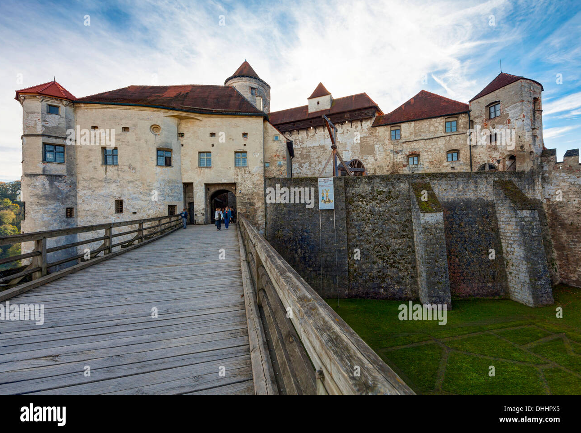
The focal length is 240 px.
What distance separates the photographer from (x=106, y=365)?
7.38 ft

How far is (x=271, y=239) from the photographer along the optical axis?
530 inches

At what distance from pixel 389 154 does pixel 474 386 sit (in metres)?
20.2

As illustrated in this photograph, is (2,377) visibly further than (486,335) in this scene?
No

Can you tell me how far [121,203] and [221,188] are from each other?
22.5 feet

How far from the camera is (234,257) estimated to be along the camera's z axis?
6.57 m

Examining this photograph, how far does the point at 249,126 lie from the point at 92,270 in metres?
16.0

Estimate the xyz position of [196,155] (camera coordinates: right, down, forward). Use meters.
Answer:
(-7.18, -4.65, 18.73)

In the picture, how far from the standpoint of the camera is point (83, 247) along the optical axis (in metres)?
17.1

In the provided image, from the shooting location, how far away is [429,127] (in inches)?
847

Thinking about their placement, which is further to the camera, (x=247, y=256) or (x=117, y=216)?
(x=117, y=216)

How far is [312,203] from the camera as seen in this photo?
13.3 meters

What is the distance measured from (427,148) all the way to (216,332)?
2400 cm

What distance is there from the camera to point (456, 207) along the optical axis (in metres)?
12.5

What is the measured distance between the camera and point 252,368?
6.97 ft

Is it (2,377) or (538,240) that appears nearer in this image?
(2,377)

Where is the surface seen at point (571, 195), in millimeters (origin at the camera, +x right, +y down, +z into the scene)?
(14701, -1086, 12827)

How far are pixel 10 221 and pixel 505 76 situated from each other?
259 feet

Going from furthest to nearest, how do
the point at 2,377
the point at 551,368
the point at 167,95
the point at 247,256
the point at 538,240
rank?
1. the point at 167,95
2. the point at 538,240
3. the point at 551,368
4. the point at 247,256
5. the point at 2,377

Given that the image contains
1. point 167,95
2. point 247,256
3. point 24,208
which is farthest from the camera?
point 167,95

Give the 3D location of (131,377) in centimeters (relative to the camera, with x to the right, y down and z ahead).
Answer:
(-136, 137, 209)

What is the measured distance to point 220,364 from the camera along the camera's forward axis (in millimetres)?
2233

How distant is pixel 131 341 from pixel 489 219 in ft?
50.9
